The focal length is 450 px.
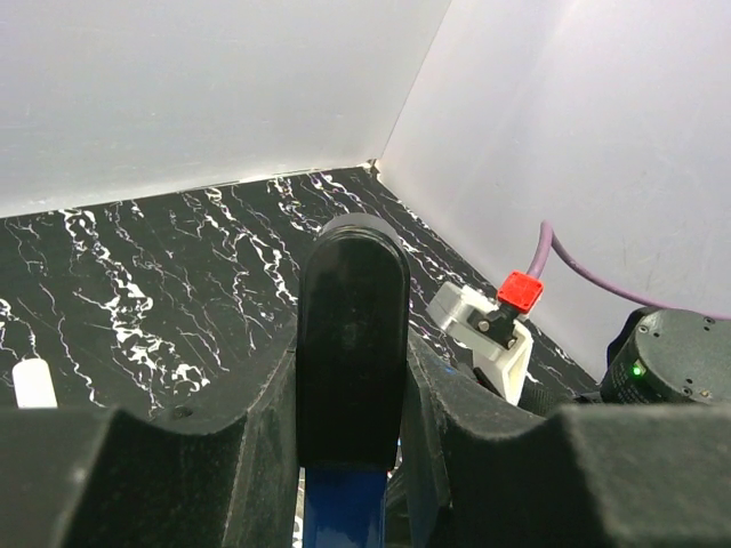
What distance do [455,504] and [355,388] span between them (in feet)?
0.152

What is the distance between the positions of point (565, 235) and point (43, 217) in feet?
2.683

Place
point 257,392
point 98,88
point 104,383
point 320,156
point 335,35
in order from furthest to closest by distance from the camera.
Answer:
point 320,156 > point 335,35 > point 98,88 > point 104,383 > point 257,392

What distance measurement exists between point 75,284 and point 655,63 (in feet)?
2.749

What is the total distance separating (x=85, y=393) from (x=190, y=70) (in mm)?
456

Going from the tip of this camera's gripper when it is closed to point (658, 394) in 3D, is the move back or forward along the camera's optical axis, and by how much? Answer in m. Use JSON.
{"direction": "forward", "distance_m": 0.063}

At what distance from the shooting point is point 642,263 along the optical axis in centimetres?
69.0

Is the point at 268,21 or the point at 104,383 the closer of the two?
the point at 104,383

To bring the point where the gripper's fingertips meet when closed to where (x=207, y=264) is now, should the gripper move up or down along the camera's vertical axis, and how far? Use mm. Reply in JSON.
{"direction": "up", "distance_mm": 38}

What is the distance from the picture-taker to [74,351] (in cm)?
49.2

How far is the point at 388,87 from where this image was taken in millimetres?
915

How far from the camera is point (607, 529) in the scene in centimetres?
3.4

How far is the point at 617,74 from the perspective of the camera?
26.20 inches

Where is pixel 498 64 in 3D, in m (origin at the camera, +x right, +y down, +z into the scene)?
(0.254, -0.383, 0.797)

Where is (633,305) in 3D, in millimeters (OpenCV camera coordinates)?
(443, 44, 711)

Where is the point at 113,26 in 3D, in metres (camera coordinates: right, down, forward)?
(-0.297, -0.306, 0.539)

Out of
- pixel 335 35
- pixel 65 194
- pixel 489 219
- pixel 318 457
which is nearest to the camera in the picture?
pixel 318 457

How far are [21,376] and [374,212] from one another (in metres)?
0.638

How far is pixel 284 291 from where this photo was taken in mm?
664

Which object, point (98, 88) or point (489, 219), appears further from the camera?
point (489, 219)

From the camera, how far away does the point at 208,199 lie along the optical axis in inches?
29.73

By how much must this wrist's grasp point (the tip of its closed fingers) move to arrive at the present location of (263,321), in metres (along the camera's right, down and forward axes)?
(-0.126, 0.041, 0.462)

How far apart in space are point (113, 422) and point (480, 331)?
0.220 meters

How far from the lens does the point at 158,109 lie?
2.118ft

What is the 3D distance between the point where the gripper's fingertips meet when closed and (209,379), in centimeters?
42.4

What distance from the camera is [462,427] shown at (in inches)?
2.53

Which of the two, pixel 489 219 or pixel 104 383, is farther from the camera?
pixel 489 219
